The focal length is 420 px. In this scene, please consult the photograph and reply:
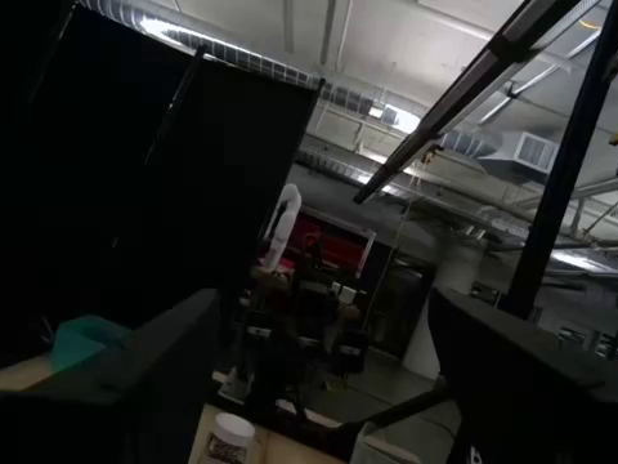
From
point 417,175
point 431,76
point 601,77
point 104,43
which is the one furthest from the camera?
point 417,175

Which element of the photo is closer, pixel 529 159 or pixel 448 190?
pixel 529 159

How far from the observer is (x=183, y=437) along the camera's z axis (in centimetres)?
7.9

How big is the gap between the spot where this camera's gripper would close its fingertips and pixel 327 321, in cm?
53.9

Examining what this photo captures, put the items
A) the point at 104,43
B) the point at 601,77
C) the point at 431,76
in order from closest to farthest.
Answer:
the point at 601,77
the point at 104,43
the point at 431,76

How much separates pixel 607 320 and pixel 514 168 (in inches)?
85.97

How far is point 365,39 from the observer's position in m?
3.195

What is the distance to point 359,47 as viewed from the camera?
10.818 ft

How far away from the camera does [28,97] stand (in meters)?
1.588

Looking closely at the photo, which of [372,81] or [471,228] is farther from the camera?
[471,228]

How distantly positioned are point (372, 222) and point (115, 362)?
465.3cm

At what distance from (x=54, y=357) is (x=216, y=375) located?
0.289 meters

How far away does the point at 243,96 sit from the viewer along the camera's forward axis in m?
1.542

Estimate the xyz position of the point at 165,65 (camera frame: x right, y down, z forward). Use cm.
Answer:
(-56.0, -64.9, 159.7)

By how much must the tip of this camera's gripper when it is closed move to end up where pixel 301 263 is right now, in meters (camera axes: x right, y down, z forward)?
(-0.017, 0.034, 0.604)

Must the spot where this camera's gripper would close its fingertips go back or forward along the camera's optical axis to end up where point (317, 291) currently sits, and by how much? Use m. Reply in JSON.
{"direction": "forward", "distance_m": 0.544}

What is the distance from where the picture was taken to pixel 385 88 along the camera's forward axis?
144.85 inches

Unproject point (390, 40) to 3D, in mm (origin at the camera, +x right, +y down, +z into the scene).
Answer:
(602, -1415, 3116)

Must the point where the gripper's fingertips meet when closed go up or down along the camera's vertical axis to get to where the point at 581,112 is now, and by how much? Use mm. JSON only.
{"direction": "up", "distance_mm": 262}

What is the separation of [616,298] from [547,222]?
182.10 inches

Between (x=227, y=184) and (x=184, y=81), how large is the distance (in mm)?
438

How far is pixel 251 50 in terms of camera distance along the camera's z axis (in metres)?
3.415

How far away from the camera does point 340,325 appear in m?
0.643

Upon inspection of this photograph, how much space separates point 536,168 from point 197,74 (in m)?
2.946

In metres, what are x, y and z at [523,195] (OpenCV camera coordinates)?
(2.219, -0.380, 4.415)

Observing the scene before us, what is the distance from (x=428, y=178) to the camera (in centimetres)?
449.8

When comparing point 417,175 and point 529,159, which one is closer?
point 529,159
